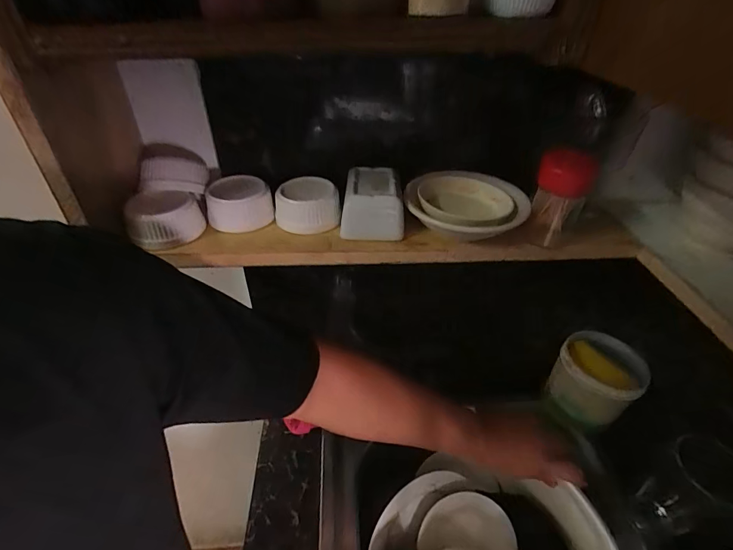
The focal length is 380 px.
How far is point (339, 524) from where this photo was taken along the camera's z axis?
1.766 ft

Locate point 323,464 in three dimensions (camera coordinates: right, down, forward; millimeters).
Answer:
(-63, 278, 560)

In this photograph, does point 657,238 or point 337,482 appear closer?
point 657,238

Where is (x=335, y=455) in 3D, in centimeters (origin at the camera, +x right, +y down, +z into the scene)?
(-4.7, 27.4, 57.9)

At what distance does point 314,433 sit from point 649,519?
18.00 inches

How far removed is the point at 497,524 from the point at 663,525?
0.201 m

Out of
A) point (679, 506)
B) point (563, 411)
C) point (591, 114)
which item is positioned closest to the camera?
point (591, 114)

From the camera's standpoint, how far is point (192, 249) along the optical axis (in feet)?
1.190

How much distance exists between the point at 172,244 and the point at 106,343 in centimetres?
13.3

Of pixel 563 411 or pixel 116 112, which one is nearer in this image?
pixel 116 112

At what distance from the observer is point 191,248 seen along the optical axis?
14.26 inches

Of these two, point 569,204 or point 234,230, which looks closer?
point 569,204

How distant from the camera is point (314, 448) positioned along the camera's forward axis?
569 millimetres

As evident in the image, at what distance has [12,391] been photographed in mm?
228

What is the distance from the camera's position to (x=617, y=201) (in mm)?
438

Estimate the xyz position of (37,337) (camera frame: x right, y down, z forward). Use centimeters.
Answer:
(-20.2, 3.9, 23.4)

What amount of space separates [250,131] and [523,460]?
0.482 metres

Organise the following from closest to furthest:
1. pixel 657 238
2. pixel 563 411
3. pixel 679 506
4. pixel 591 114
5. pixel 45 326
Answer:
pixel 45 326 < pixel 591 114 < pixel 657 238 < pixel 679 506 < pixel 563 411

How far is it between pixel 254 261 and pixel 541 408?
0.508 m

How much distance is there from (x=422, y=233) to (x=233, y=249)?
0.609 feet

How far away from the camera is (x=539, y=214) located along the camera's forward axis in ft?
1.233

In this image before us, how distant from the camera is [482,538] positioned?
535mm

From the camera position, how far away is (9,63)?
0.243 meters
